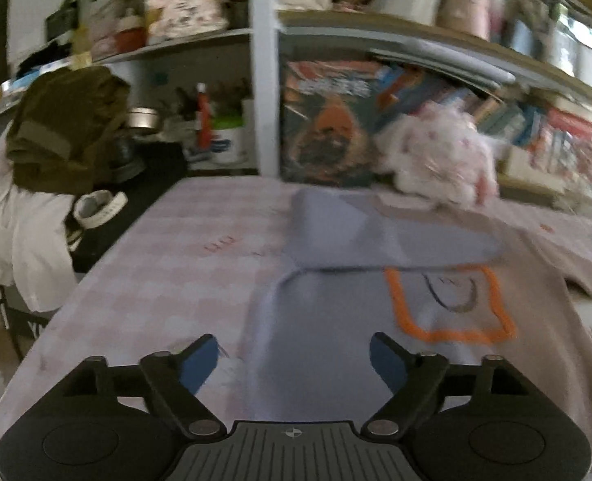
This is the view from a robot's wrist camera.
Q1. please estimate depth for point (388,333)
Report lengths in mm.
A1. Roughly 253 mm.

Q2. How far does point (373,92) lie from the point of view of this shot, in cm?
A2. 46.8 cm or so.

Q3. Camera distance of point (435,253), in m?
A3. Roughly 0.346 m from the viewpoint.

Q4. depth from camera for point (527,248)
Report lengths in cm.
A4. 36.8 cm, roughly.

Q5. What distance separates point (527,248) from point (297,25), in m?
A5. About 0.597 m.

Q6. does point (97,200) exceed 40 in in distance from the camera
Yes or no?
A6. no

